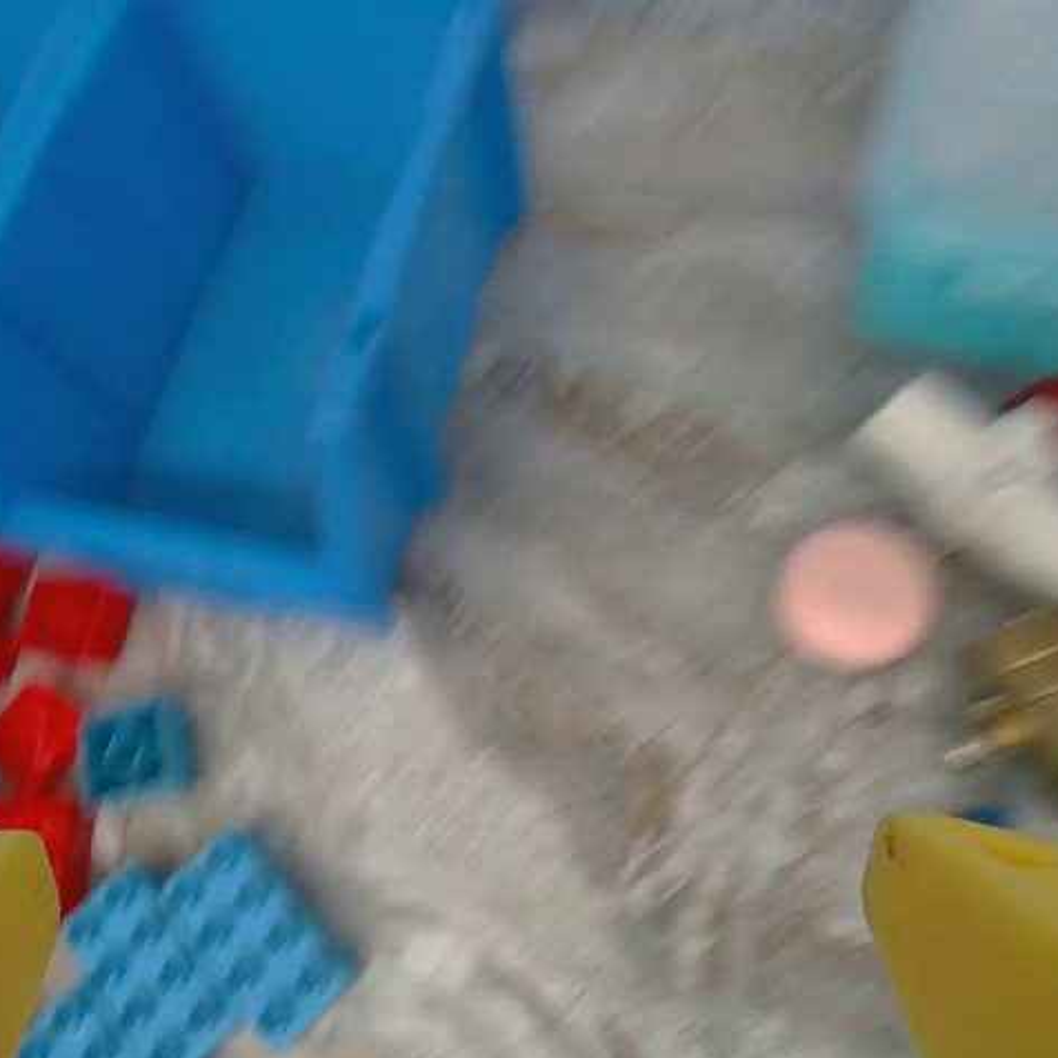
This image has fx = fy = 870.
The light blue lego at pixel (138, 750) has a width of 39 mm.
When the bright blue bin at pixel (176, 332) and the light blue lego at pixel (138, 750) are compared by camera distance, the farther is the bright blue bin.
